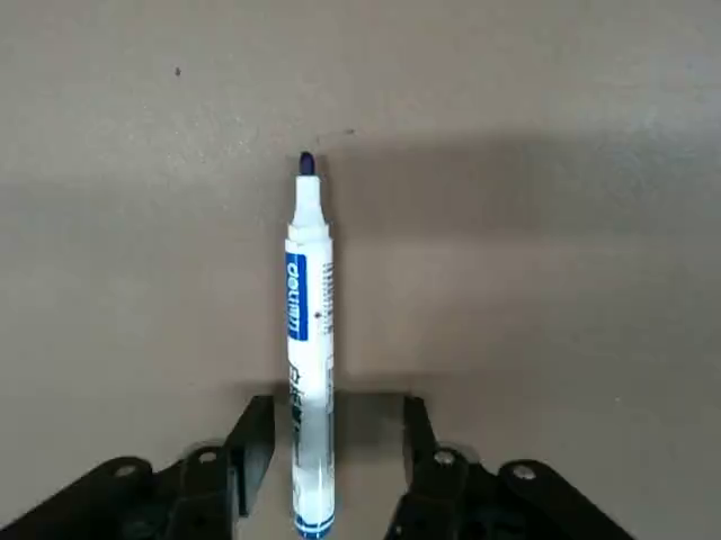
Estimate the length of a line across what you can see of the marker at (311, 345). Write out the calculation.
Physical size ~ 1.4 cm
Edge pixels: (288, 345), (333, 345)
Apparent size = 333 - 288 = 45 px
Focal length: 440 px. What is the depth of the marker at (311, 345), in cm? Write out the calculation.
Distance from the camera = focal length * physical size / apparent size = 440 * 1.4 / 45 = 13.7 cm
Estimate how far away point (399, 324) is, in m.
0.150
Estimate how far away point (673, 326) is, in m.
0.145
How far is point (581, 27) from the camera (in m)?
0.126
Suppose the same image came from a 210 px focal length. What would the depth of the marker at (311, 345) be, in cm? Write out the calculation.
Distance from the camera = focal length * physical size / apparent size = 210 * 1.4 / 45 = 6.5 cm
